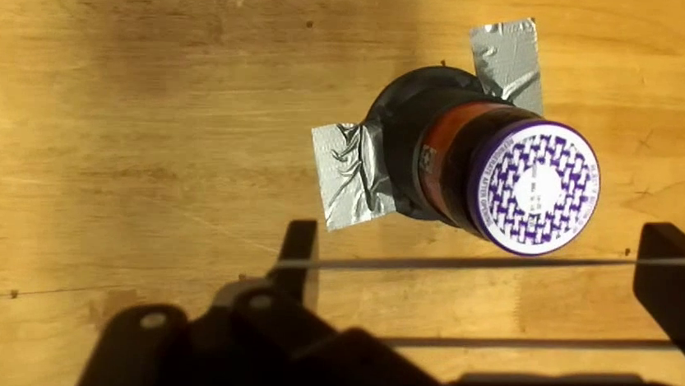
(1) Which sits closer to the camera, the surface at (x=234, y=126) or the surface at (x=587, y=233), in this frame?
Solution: surface at (x=234, y=126)
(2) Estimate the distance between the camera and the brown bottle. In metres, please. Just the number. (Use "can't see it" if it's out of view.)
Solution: 0.275
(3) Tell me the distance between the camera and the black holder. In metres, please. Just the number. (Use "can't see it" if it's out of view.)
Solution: 0.364
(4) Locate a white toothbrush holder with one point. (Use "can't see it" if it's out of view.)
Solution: can't see it
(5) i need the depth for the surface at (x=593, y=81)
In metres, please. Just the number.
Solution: 0.411
